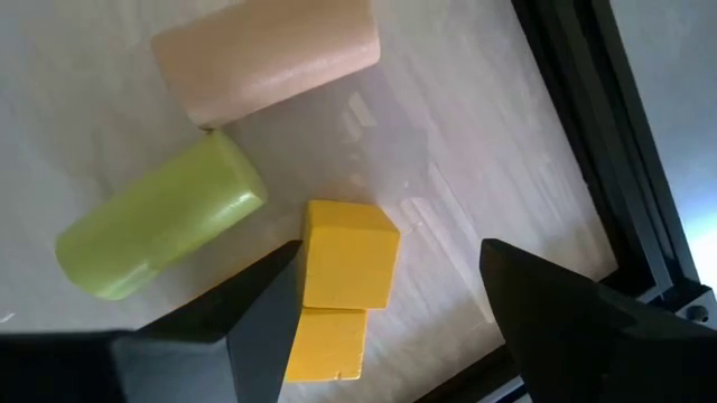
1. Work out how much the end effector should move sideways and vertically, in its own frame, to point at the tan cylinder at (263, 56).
Go 3.7 centimeters left and 5.8 centimeters up.
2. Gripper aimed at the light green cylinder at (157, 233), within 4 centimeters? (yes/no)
no
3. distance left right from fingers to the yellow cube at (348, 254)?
My estimate is 1.3 centimeters left.
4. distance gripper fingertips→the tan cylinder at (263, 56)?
That's about 7.1 centimeters.
